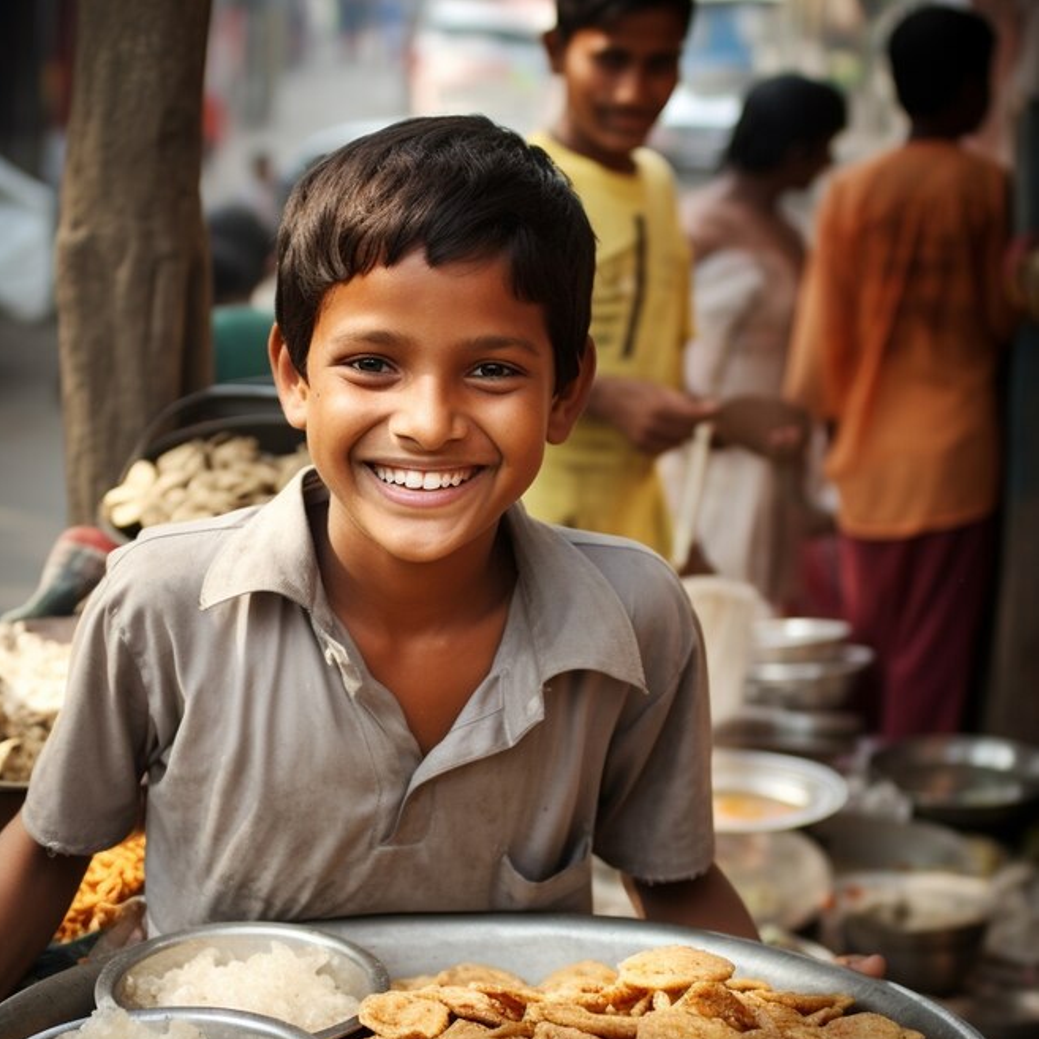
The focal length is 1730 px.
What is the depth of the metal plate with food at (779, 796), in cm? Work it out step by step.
Edges: (712, 788), (848, 788)
Real span ~ 35.1 cm
Apparent span = 848 - 712 = 136 px
Depth = focal length * real span / apparent span = 1730 * 35.1 / 136 = 446.5 cm
